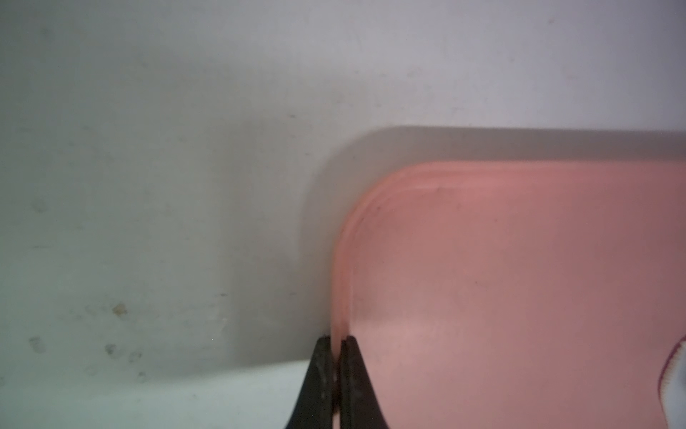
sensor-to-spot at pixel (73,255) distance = 3 inches
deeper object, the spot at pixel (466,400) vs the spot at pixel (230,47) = The spot at pixel (466,400)
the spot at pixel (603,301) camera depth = 4 inches
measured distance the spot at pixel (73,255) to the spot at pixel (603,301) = 8 inches
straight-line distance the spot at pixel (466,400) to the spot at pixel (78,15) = 8 inches
